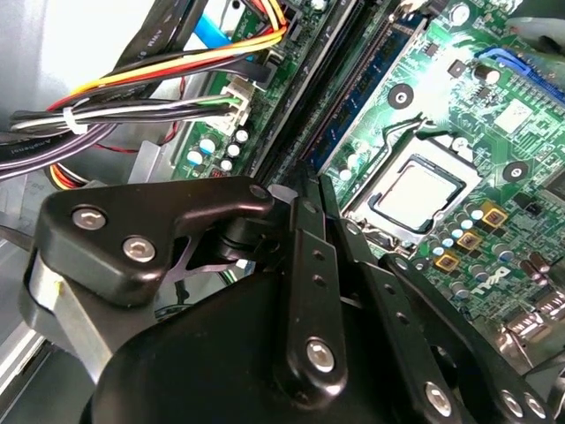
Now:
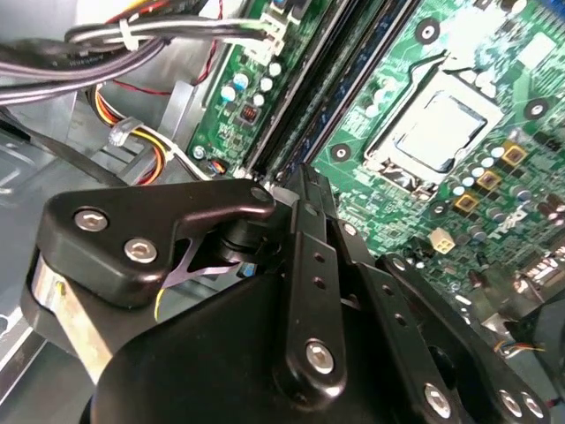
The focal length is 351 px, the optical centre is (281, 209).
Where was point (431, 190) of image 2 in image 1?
[410, 249]
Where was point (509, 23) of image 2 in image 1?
[484, 90]
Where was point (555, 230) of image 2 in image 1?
[540, 287]
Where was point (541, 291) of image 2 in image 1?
[527, 347]
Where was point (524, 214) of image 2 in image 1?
[508, 271]
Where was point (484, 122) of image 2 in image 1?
[462, 185]
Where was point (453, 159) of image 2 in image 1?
[431, 220]
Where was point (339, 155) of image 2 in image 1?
hidden
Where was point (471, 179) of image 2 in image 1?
[451, 240]
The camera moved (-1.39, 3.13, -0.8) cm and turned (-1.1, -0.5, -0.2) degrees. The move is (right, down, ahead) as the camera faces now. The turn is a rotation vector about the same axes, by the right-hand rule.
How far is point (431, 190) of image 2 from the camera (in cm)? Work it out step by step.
Match in image 1: (410, 249)
Lens distortion: small
With the camera's turn undone = (410, 249) rotated by (1.1, 0.5, 0.2) degrees = (413, 243)
Disparity in y = 243 − 190 = 53 px
Pixels from centre = 243 − 209 = 34 px
Depth = (focal length × move down − pixels from centre × move ahead) ÷ disparity = (351 × 3.13 − 34 × (-0.8)) ÷ 53 = (1098.63 − (-27.2)) ÷ 53 = 1125.83 ÷ 53 = 21.2 cm
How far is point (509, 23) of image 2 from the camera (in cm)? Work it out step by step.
Match in image 1: (484, 90)
Lens distortion: small
With the camera's turn undone = (484, 90) rotated by (1.1, 0.5, 0.2) degrees = (490, 83)
Disparity in y = 83 − 23 = 60 px
Pixels from centre = 83 − 209 = -126 px
Depth = (focal length × move down − pixels from centre × move ahead) ÷ disparity = (351 × 3.13 − (-126) × (-0.8)) ÷ 60 = (1098.63 − 100.8) ÷ 60 = 997.83 ÷ 60 = 16.6 cm
